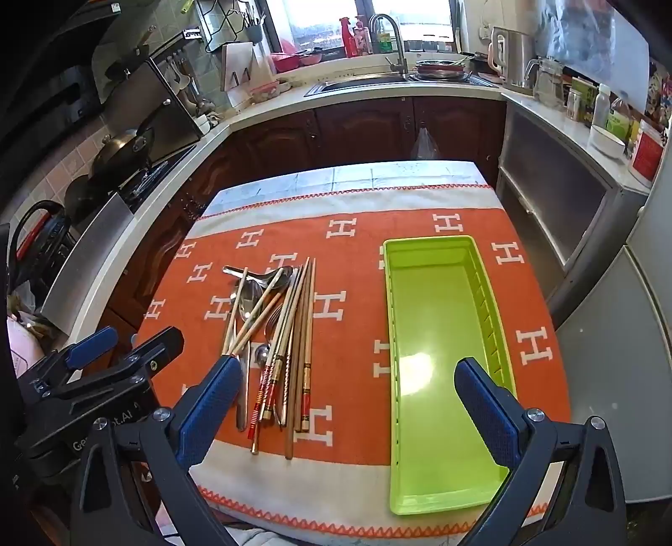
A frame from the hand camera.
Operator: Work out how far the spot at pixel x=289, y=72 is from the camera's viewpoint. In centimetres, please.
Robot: about 101.6 cm
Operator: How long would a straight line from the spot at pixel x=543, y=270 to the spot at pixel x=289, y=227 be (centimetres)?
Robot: about 78.8 cm
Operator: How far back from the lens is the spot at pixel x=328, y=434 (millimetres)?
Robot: about 238 mm
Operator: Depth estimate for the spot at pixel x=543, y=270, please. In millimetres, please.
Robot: about 674 mm
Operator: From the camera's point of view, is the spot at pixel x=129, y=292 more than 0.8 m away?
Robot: no
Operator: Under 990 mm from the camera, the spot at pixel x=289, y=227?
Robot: yes
